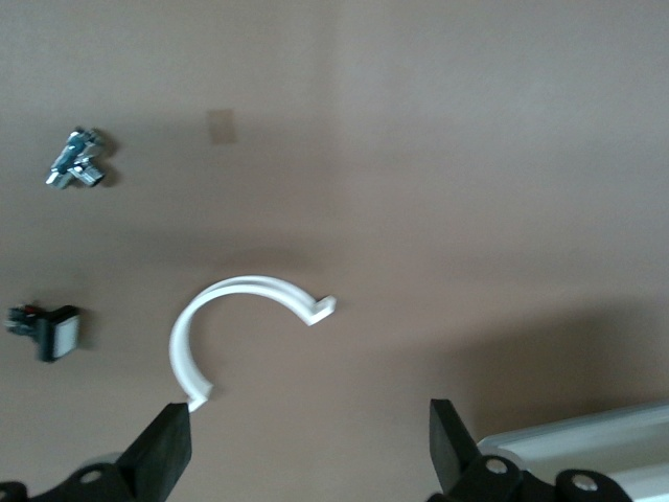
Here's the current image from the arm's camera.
Input: Say the depth of the surface at column 99, row 291.
1: 41cm
2: 238cm
3: 74cm
4: 132cm
Output: 1
Input: Between the surface at column 306, row 110 and the surface at column 48, row 397, which is further from where the shot was taken?
1: the surface at column 48, row 397
2: the surface at column 306, row 110
Output: 1
Input: Which is farther out, the surface at column 260, row 469 or the surface at column 267, row 133?
1: the surface at column 267, row 133
2: the surface at column 260, row 469
Output: 2
Input: Not the pixel distance, the real one: how far is the surface at column 37, row 224 from the surface at column 48, row 397?
1: 9cm
2: 21cm
3: 14cm
4: 6cm
Output: 2
Input: How far does the surface at column 378, row 425 lie from the point of view of this shot?
1: 47cm
2: 97cm
Output: 1
